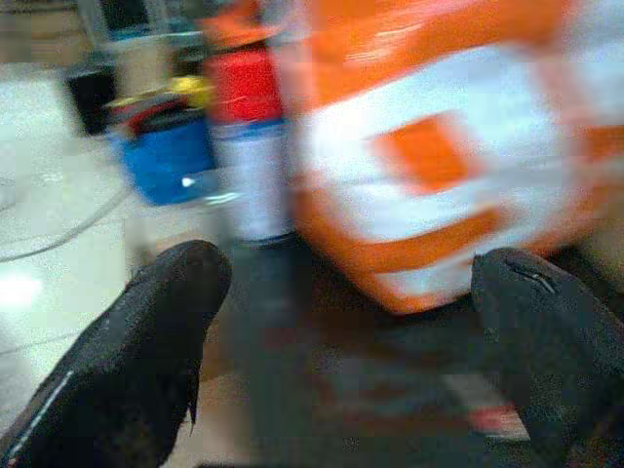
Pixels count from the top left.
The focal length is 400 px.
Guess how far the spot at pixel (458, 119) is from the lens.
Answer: 24.3 cm
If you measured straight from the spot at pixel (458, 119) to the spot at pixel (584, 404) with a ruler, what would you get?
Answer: 20.9 cm
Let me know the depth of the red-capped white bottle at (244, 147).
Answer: 36.4 cm
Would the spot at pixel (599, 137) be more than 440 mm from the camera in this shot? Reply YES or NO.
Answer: NO
